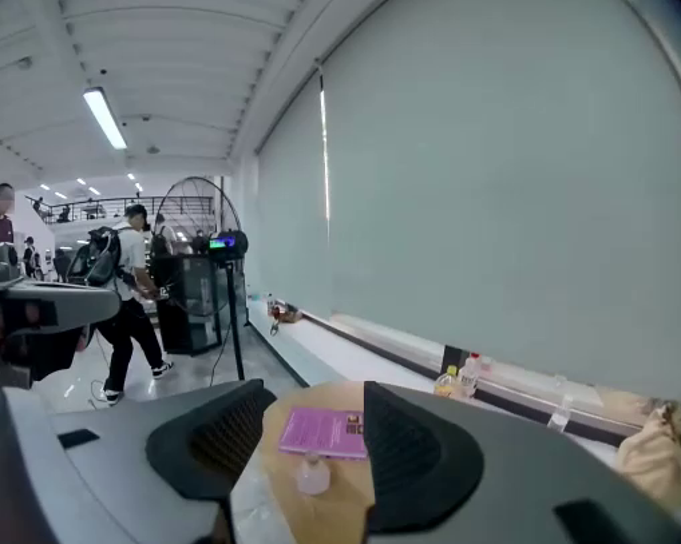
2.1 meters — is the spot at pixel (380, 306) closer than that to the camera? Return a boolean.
true
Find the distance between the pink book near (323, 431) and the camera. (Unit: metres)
0.475
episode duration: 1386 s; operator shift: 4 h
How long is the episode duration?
The episode duration is 1386 s.
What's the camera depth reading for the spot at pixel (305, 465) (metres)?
0.361
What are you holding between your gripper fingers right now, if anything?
Nothing that I can see
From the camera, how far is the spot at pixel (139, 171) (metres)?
2.195
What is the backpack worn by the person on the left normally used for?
It is used for carrying belongings on a person's back.
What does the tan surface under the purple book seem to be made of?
Wood, or something wood-like
